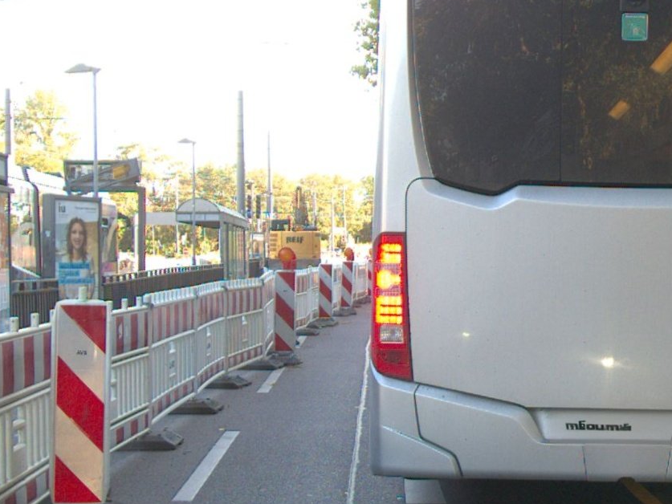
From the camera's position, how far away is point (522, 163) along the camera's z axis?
6142 millimetres

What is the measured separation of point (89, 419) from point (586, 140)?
2.98m

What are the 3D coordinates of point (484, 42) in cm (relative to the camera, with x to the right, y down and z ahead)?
(71, -96, 614)

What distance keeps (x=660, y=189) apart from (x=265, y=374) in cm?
1035

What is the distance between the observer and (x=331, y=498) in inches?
309

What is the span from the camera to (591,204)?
6100mm

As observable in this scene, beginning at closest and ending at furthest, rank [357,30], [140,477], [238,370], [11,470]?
1. [11,470]
2. [140,477]
3. [238,370]
4. [357,30]

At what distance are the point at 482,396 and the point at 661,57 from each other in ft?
5.81

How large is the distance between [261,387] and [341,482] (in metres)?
6.09

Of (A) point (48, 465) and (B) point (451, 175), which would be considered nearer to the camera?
(B) point (451, 175)

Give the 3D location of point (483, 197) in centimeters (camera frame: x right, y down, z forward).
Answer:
(70, -25, 616)

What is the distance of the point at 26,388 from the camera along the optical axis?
7.00m

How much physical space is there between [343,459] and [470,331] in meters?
3.48

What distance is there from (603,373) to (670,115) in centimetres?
122

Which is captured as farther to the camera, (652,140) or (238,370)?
(238,370)

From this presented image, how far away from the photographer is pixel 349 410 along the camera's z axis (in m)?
12.3

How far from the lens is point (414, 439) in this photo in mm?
6178

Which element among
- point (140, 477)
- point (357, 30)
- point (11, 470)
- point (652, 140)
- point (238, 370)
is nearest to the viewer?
point (652, 140)

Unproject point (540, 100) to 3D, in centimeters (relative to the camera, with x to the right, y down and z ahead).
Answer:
(98, -69, 614)

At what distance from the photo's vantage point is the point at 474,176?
20.1ft

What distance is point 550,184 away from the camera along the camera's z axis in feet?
20.7

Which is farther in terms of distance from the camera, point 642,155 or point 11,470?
point 11,470

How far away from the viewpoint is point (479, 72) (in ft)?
20.3
